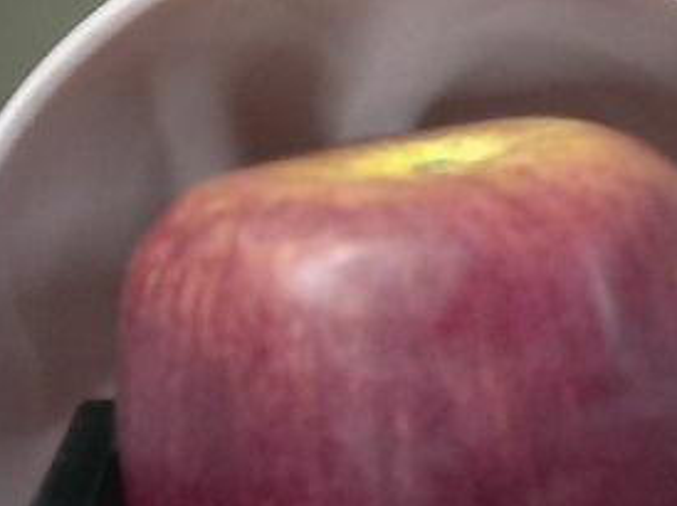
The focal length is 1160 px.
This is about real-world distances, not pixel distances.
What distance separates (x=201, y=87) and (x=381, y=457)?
79mm

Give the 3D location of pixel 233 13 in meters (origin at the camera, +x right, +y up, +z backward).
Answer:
(-0.016, 0.036, -0.174)

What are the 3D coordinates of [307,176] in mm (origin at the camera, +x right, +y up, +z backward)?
(-4, 9, -140)

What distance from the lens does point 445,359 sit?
123 millimetres

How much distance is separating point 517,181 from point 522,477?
3.4 centimetres

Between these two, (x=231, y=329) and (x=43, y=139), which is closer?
(x=231, y=329)

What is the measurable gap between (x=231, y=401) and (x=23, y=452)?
0.223 ft

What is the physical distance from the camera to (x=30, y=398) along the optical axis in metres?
0.186

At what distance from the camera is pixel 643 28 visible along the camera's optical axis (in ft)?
0.623

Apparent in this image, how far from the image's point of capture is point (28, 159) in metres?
0.171

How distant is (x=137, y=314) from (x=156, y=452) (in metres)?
0.017

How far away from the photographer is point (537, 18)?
188mm

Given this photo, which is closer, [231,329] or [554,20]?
[231,329]

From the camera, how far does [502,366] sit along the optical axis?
123mm

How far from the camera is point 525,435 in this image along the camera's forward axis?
12.2cm

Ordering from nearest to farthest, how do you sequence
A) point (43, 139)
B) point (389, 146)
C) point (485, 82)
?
point (389, 146) → point (43, 139) → point (485, 82)

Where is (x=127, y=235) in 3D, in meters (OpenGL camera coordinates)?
(-0.034, 0.003, -0.187)

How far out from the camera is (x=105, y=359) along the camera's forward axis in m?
0.194

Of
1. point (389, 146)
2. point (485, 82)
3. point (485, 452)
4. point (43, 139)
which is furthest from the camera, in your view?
point (485, 82)

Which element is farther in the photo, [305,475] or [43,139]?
[43,139]

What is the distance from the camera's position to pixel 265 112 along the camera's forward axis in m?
0.188
